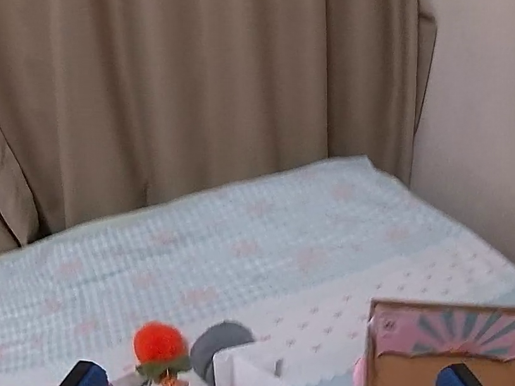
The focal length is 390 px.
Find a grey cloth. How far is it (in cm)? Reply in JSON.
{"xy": [228, 333], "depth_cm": 50.4}
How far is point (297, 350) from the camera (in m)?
0.550
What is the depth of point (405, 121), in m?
0.969
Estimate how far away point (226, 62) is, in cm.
79.8
